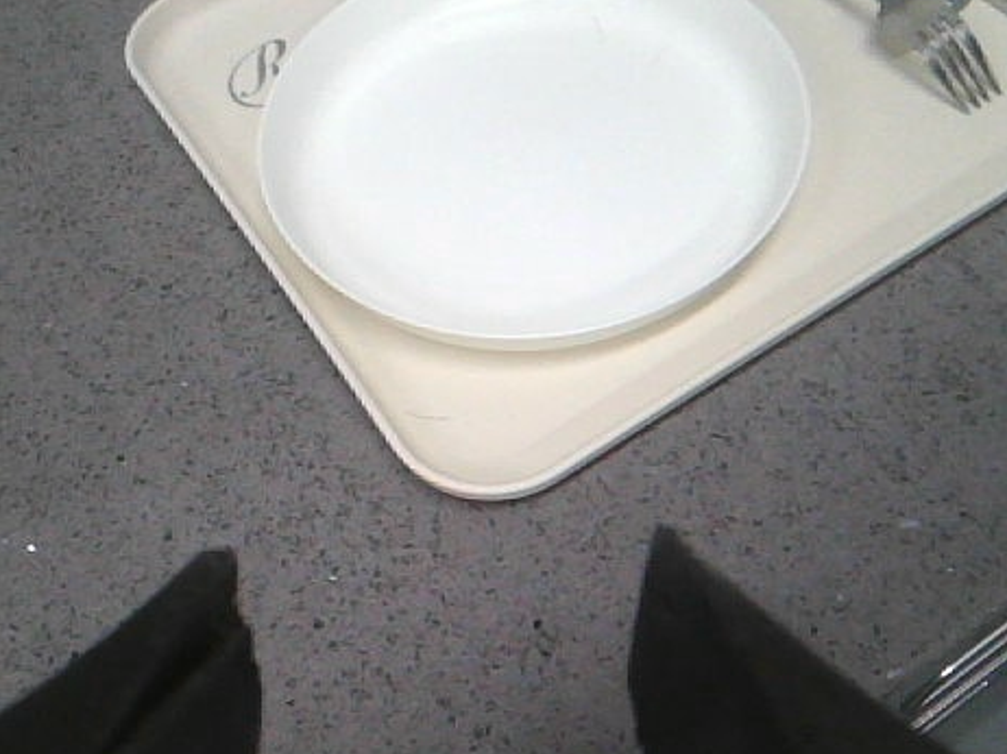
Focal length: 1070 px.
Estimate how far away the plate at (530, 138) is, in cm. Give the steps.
Real size ~ 18.2 cm
Opposite edges: (260, 143), (807, 143)
Apparent size = 807 - 260 = 547 px
Depth = focal length * real size / apparent size = 1070 * 18.2 / 547 = 35.6 cm
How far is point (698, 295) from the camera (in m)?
0.323
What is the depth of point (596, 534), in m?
0.298
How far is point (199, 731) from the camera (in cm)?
9.3
